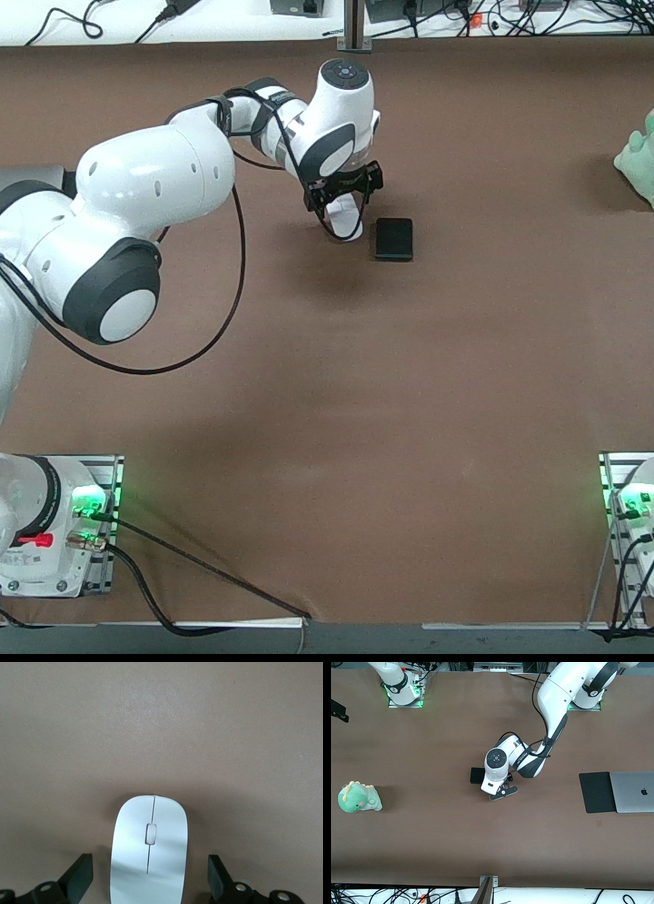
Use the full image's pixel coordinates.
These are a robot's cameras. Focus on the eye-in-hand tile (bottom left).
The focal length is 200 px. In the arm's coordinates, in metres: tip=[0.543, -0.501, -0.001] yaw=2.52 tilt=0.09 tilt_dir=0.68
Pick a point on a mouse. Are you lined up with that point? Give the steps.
Mouse: pixel (150, 851)
Spot straight below the gripper: (150, 859)
Gap right in the image ≈ 0.000 m
Gap up in the image ≈ 0.014 m
Image right, in the arm's axes = (cos(yaw), sin(yaw)) = (cos(2.52), sin(2.52)) = (-0.813, 0.582)
Image up, in the arm's axes = (-sin(yaw), cos(yaw)) = (-0.582, -0.813)
Move = gap right × image right + gap up × image up = 0.000 × (-0.813, 0.582) + 0.014 × (-0.582, -0.813) = (-0.008, -0.011) m
Goal = tip + move = (0.543, -0.501) + (-0.008, -0.011) = (0.535, -0.512) m
Length of the move = √((-0.008)² + (-0.011)²) = 0.014 m
Lined up (within 0.02 m)? 0.014 < 0.02, so yes
